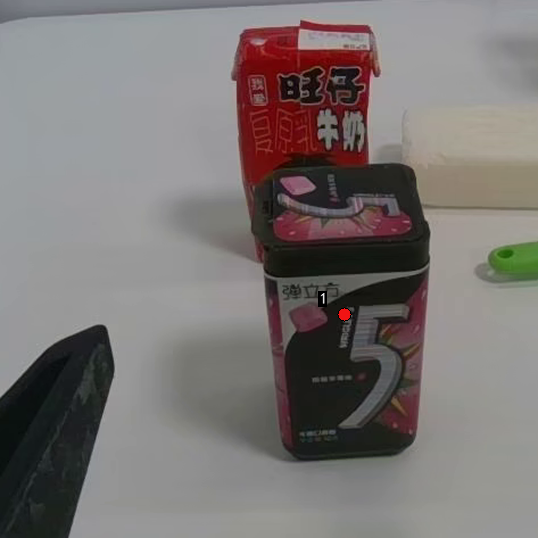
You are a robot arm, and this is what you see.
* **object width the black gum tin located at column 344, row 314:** 3.9 cm
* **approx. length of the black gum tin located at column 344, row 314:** 8.3 cm
